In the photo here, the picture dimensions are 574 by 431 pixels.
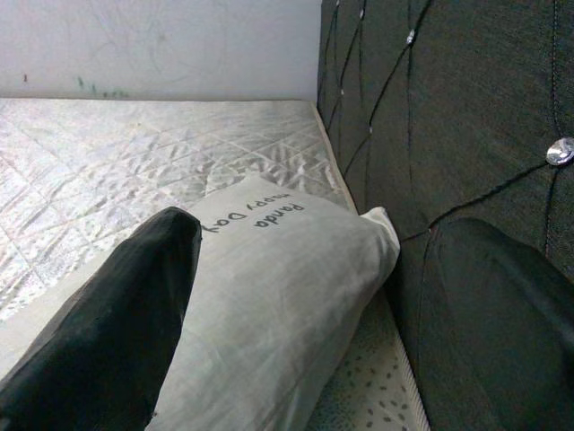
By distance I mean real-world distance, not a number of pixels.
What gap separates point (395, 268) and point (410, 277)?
0.174ft

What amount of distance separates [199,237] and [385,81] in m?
0.517

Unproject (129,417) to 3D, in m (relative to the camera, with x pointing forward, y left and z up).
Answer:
(0.066, 0.029, -0.037)

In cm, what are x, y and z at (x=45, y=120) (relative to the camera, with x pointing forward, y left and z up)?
(108.4, 72.2, 27.5)

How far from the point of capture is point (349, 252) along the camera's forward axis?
0.446 metres

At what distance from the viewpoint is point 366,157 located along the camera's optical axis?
0.642 metres

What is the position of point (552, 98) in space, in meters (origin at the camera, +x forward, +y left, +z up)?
(0.232, -0.168, 0.073)

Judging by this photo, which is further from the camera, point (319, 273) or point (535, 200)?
point (319, 273)

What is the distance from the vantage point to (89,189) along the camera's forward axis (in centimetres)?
79.1

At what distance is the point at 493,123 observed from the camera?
0.290 meters

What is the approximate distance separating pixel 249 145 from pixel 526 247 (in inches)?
36.80

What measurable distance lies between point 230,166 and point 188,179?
0.110 meters

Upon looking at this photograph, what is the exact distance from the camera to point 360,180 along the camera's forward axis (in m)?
0.688

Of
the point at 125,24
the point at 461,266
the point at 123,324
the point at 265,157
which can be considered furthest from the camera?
the point at 125,24

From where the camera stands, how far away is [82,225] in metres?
0.687

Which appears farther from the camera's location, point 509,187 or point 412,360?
point 412,360

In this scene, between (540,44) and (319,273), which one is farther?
(319,273)

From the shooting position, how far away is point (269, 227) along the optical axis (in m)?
0.437

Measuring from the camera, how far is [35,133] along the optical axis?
1013 mm

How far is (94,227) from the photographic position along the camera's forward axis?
2.250 feet

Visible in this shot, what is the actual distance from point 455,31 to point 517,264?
1.147 feet

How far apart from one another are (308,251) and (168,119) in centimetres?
86.2

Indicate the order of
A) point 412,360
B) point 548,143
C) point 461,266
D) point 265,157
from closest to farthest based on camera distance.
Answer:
1. point 461,266
2. point 548,143
3. point 412,360
4. point 265,157
